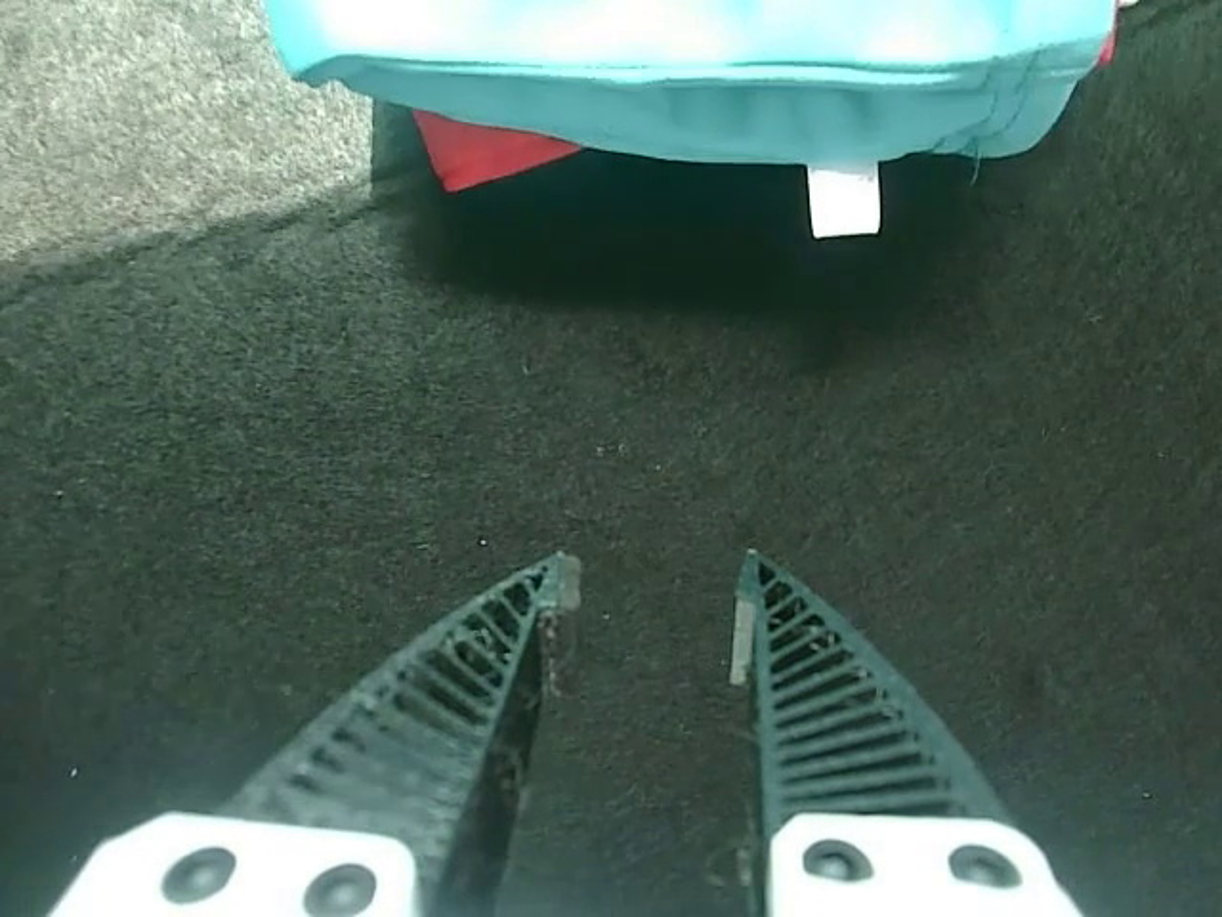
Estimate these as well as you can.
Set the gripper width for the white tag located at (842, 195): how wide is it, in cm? 1.5 cm
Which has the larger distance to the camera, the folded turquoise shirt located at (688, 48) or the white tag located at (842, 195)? The white tag
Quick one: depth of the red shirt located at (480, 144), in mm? 178 mm
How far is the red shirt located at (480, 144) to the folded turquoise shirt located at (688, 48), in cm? 4.7 cm
